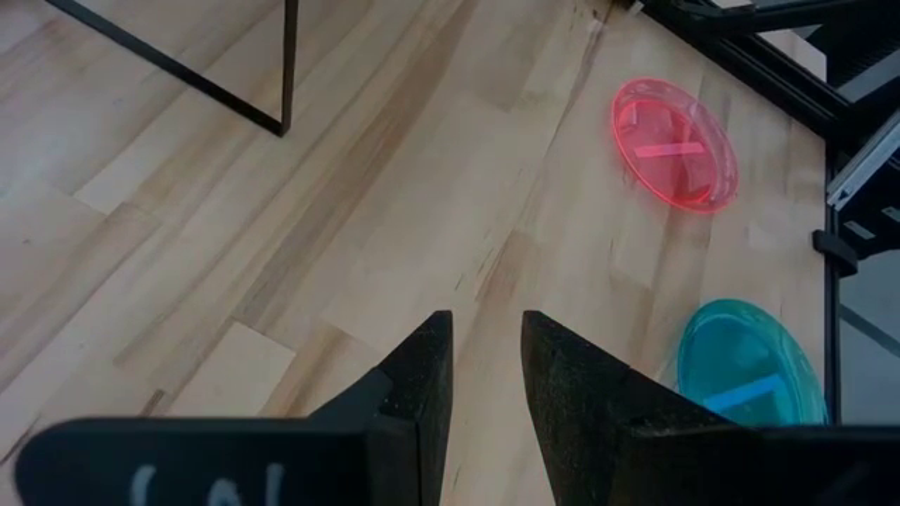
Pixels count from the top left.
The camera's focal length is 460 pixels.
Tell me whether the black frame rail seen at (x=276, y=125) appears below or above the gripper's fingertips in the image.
Above.

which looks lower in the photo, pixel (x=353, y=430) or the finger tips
Pixel (x=353, y=430).

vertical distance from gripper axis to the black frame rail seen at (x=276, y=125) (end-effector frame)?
33 mm up.

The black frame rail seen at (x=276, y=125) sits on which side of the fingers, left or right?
Left.

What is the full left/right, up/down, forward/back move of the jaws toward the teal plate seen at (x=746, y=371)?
246 mm to the right / 174 mm down / 243 mm forward.

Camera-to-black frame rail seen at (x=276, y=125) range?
329 mm.

